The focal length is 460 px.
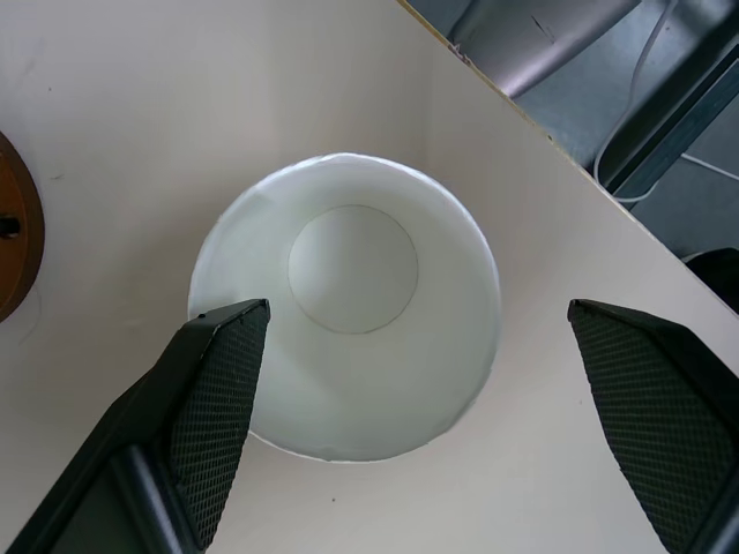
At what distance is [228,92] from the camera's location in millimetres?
190

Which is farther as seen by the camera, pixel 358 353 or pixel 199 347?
pixel 358 353

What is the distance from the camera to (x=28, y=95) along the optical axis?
0.184 metres

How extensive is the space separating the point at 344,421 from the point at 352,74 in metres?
0.144

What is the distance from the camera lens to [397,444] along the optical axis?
0.109 m

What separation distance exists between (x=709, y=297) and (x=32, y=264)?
307mm

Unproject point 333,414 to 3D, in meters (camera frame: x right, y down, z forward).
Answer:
(-0.010, 0.038, 0.124)

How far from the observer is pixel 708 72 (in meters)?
0.889

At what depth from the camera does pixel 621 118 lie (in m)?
0.893

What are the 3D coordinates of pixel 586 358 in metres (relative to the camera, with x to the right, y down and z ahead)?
(0.047, 0.018, 0.099)

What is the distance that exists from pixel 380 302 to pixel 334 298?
1.9cm

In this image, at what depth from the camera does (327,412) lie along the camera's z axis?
4.93 inches

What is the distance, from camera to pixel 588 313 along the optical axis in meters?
0.097

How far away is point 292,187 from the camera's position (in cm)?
10.8

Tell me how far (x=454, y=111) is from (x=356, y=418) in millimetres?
140

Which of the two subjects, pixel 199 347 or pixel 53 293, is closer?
pixel 199 347

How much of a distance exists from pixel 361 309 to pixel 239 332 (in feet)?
0.320

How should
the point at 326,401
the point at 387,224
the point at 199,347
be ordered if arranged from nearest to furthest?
1. the point at 199,347
2. the point at 326,401
3. the point at 387,224

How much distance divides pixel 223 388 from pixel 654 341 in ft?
0.234

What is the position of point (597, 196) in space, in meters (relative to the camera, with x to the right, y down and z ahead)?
(0.106, -0.038, 0.209)

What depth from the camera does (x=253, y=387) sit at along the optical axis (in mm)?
94

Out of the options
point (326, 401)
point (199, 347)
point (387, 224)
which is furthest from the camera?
point (387, 224)
